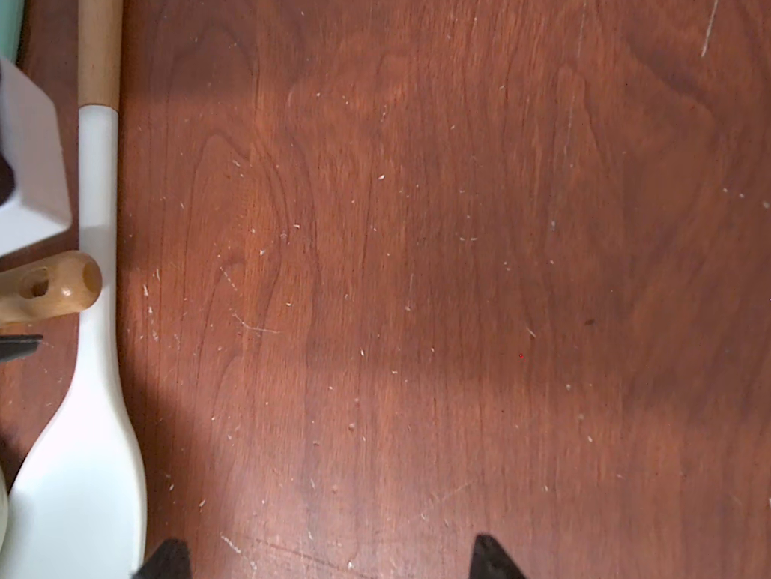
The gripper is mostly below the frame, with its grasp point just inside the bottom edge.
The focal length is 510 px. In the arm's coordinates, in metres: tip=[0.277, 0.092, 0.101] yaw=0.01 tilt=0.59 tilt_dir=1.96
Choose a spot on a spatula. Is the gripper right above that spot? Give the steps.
Spatula: pixel (73, 554)
Going straight down, the gripper lands at: (393, 452)
Gap right in the picture ≈ -0.123 m
Gap up in the picture ≈ -0.041 m
Picture right, in the arm's axes = (cos(yaw), sin(yaw)) = (cos(0.01), sin(0.01)) = (1.000, 0.010)
Picture up, in the arm's axes = (-sin(yaw), cos(yaw)) = (-0.010, 1.000)
Move = gap right * picture right + gap up * picture up = -0.123 * (1.000, 0.010) + (-0.041) * (-0.010, 1.000) = (-0.123, -0.042) m
New position = tip + move = (0.277, 0.092) + (-0.123, -0.042) = (0.154, 0.050) m
Distance to move = sqrt((-0.123)^2 + (-0.042)^2) = 0.130 m
Lined up (within 0.02 m)? 0.130 >= 0.02, so no
